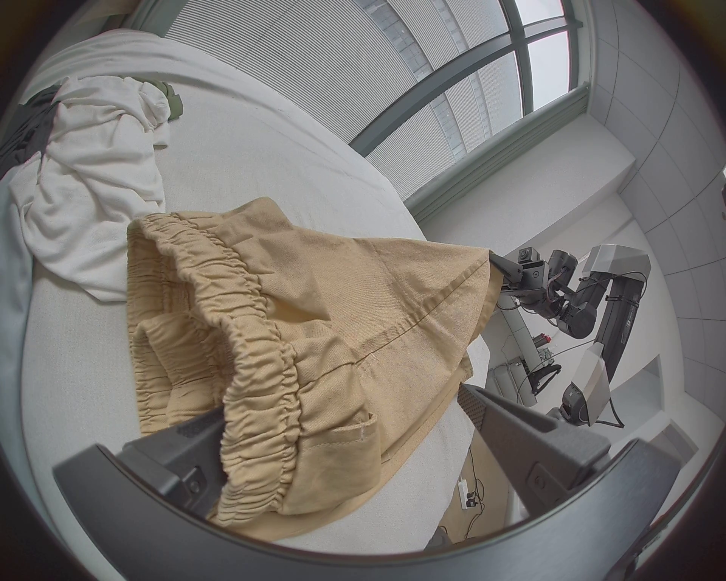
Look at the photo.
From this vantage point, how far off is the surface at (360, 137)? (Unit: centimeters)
Approximately 116.9 cm.
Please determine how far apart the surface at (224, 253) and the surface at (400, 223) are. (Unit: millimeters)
About 747 mm, straight-line.
